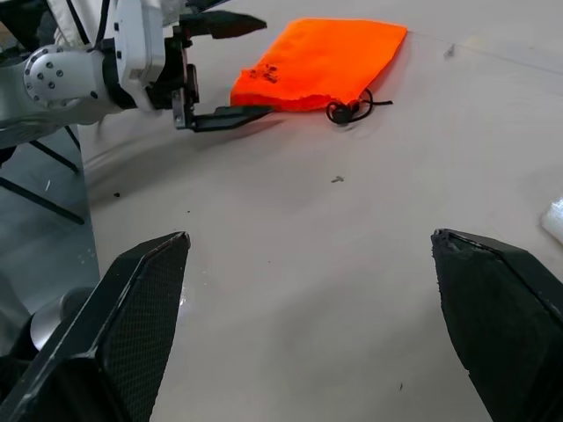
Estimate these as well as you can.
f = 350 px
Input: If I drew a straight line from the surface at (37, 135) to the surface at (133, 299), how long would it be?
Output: My estimate is 345 millimetres.
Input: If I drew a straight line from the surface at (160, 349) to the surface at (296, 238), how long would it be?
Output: My estimate is 153 millimetres.
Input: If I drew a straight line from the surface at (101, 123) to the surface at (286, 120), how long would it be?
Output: My estimate is 245 millimetres.
